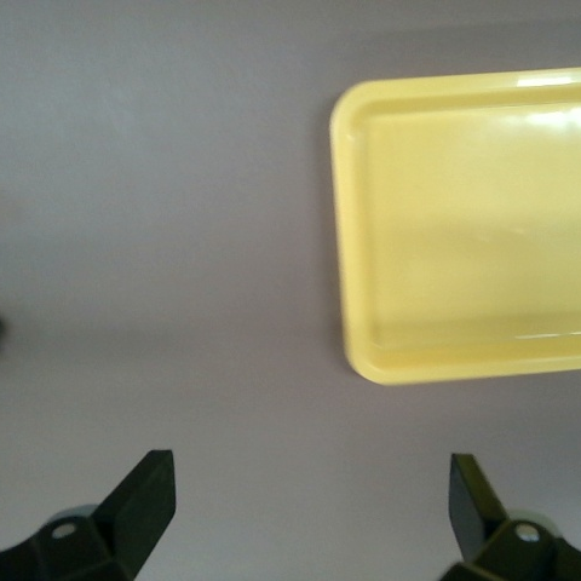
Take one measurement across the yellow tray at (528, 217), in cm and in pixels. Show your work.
Actual span: about 26.9 cm
Edges: (528, 71), (548, 372)
Apparent span = sqrt((548 - 528)^2 + (372 - 71)^2) = 302 px
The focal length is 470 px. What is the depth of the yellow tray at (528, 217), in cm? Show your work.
Distance from the camera = focal length * actual span / apparent span = 470 * 26.9 / 302 = 41.9 cm
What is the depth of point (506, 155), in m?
0.415
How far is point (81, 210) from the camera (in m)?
0.417
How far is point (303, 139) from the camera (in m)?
0.407
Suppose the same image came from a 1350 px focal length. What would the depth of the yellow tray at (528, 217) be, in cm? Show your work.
Distance from the camera = focal length * actual span / apparent span = 1350 * 26.9 / 302 = 120.2 cm
